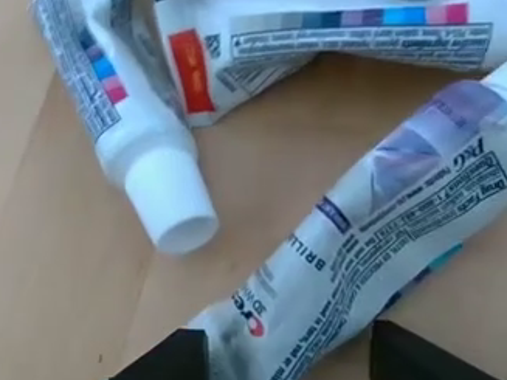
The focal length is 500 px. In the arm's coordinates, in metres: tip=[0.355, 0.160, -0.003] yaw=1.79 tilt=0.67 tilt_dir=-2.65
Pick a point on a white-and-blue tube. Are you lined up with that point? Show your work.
White-and-blue tube: at (393, 230)
Where the gripper would land if lowered vertically: (287, 338)
Error right in the image ≈ 0.023 m
Error up in the image ≈ 0.019 m
Image right, in the arm's axes = (cos(yaw), sin(yaw)) = (cos(1.79), sin(1.79)) = (-0.217, 0.976)
Image up, in the arm's axes = (-sin(yaw), cos(yaw)) = (-0.976, -0.217)
Move = error right × image right + error up × image up = 0.023 × (-0.217, 0.976) + 0.019 × (-0.976, -0.217) = (-0.024, 0.018) m
New position = tip + move = (0.355, 0.160) + (-0.024, 0.018) = (0.331, 0.178) m
Length of the move = √((-0.024)² + 0.018²) = 0.030 m
Lined up (within 0.02 m)? 0.030 ≥ 0.02, so no
